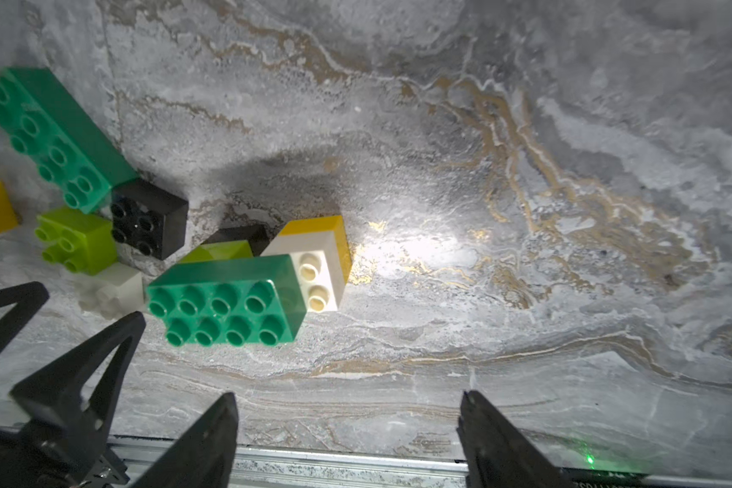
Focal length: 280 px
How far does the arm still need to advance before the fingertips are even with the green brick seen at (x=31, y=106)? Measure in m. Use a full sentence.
Moving straight along its axis, the tool tip reaches the level of the green brick seen at (x=31, y=106) after 0.091 meters.
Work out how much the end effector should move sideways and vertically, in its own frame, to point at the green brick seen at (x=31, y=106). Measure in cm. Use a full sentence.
The in-plane displacement from the gripper axis to the green brick seen at (x=31, y=106) amounts to 16.1 centimeters to the left and 8.4 centimeters up.
